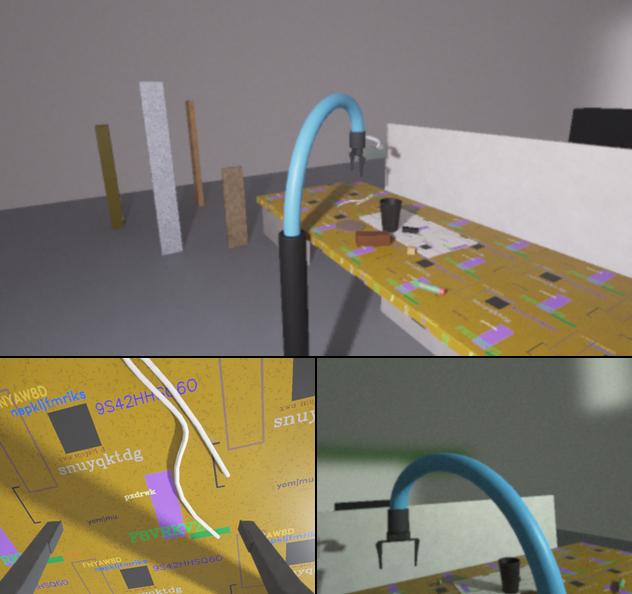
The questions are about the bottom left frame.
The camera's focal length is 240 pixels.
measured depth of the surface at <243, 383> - 20.4 cm
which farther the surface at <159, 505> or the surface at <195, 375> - the surface at <159, 505>
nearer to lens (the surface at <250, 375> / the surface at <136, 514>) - the surface at <250, 375>
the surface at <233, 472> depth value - 24.4 cm
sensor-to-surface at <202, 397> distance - 20.9 cm
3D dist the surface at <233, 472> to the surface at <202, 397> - 8.2 cm
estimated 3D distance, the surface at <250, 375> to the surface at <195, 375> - 4.5 cm
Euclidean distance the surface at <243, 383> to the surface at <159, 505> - 14.3 cm
